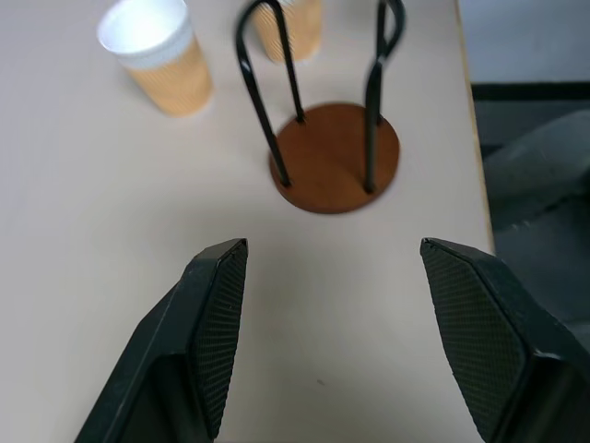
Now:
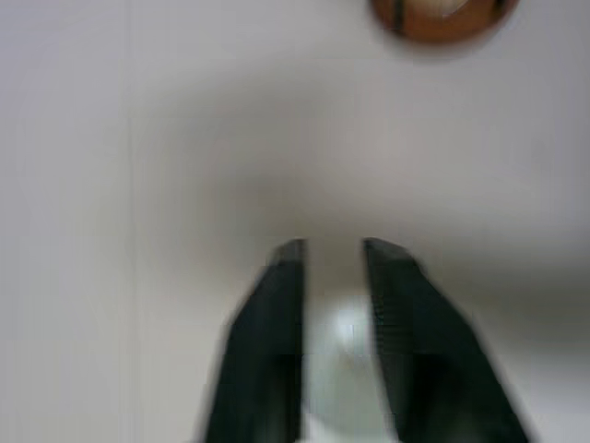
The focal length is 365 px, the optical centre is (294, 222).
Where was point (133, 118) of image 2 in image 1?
[23, 199]
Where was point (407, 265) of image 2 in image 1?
on the gripper
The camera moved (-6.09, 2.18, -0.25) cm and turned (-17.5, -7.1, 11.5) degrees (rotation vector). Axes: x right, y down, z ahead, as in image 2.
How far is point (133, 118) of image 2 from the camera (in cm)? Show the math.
Match in image 1: (23, 199)
Lens distortion: small
Corrected for the turn = (23, 199) rotated by (17.5, 7.1, -11.5) degrees = (68, 139)
Parallax in x = 68 − 133 = -65 px
Pixels from centre = 68 − 294 = -226 px
Depth = (focal length × move right − pixels from centre × move ahead) / parallax = (365 × (-6.09) − (-226) × (-0.25)) / (-65) = (-2222.85 − 56.5) / (-65) = -2279.35 / (-65) = 35.1 cm
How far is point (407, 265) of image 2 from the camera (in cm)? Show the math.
Match in image 1: it moves with the camera, so can't triangulate
Depth ≈ 7.9 cm
